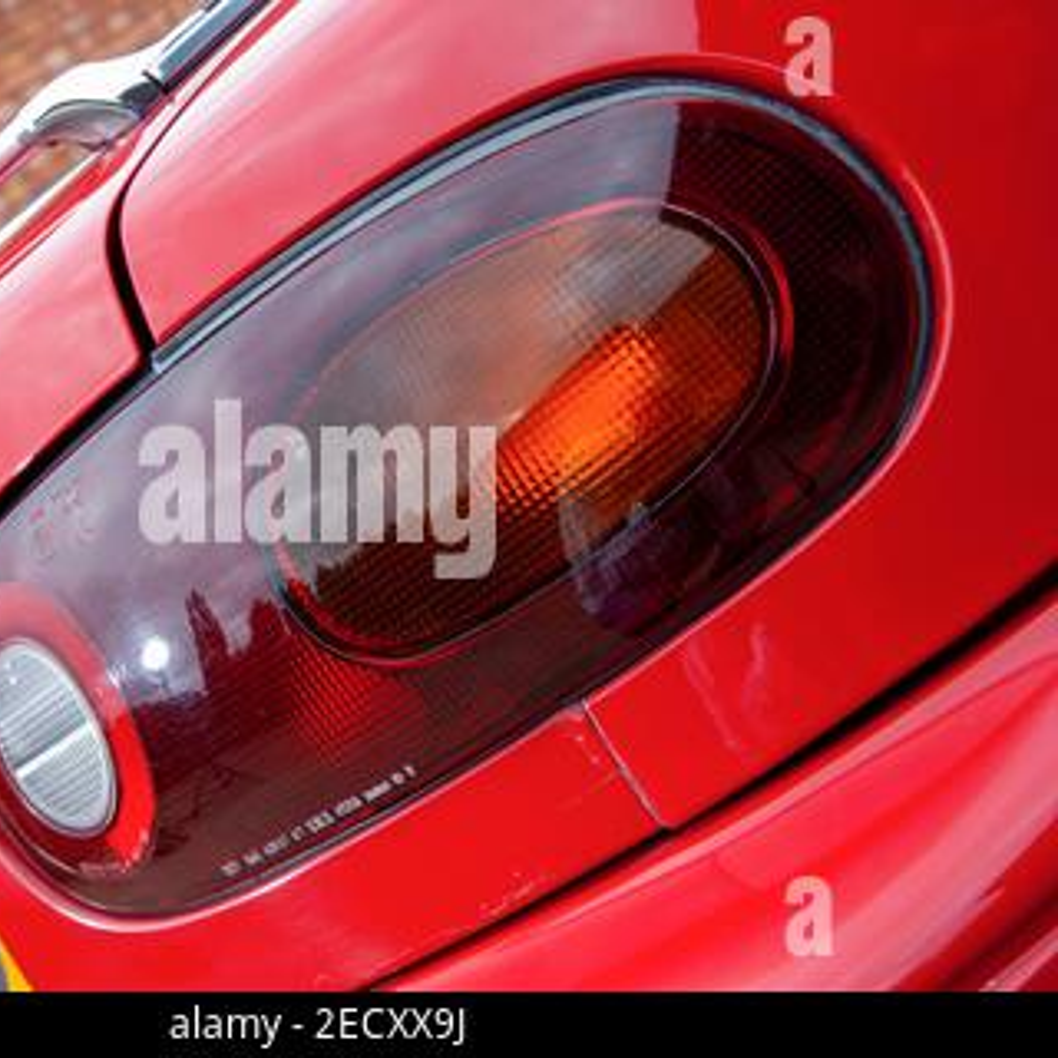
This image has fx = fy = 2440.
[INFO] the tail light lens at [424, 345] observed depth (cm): 93
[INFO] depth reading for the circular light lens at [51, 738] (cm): 103
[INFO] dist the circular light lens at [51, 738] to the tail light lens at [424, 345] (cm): 24
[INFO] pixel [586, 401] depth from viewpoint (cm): 92
